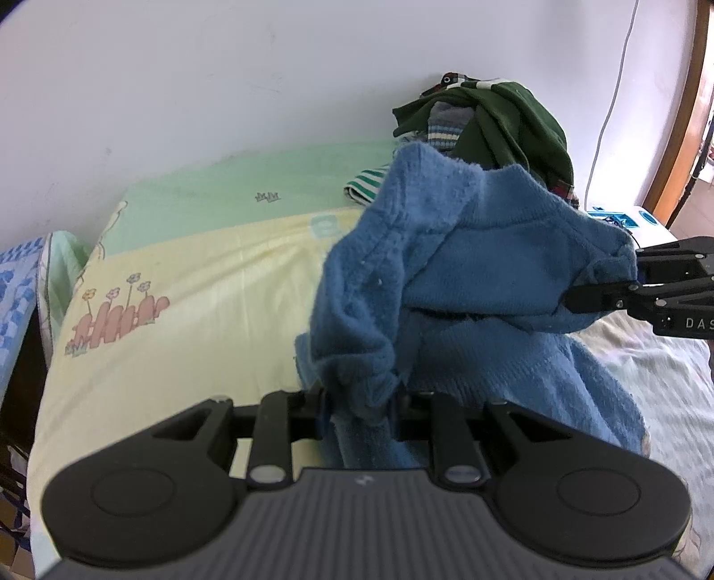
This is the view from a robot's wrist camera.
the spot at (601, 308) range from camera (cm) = 17.6
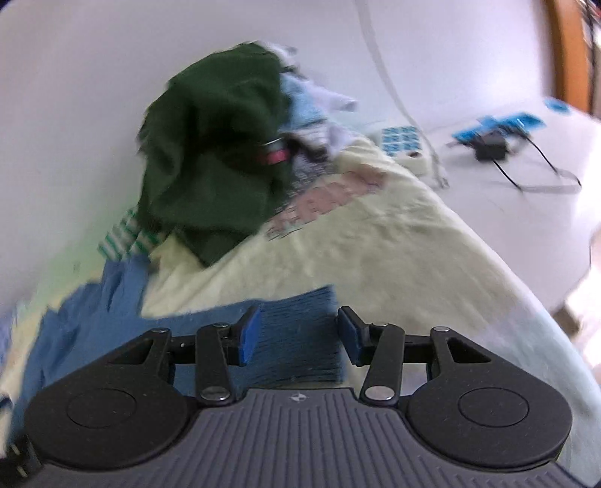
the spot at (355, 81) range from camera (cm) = 49.5
